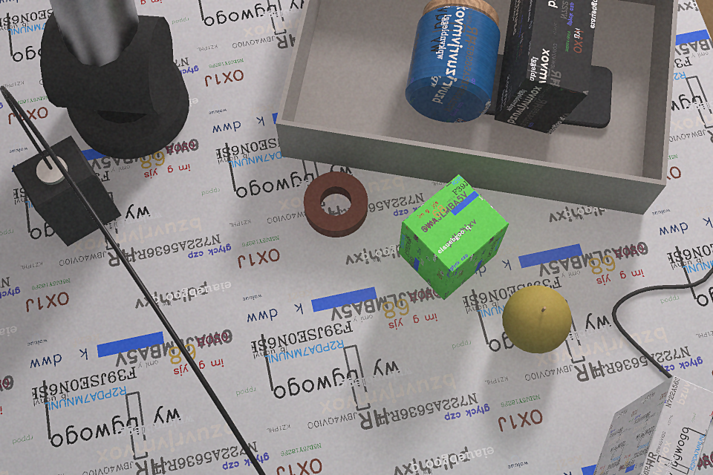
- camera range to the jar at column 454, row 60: 89.4 cm
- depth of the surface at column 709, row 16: 164.9 cm
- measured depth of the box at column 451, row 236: 83.5 cm
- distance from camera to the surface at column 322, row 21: 101.5 cm
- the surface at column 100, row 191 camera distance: 87.1 cm
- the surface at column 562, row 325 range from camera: 84.1 cm
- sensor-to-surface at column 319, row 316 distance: 89.9 cm
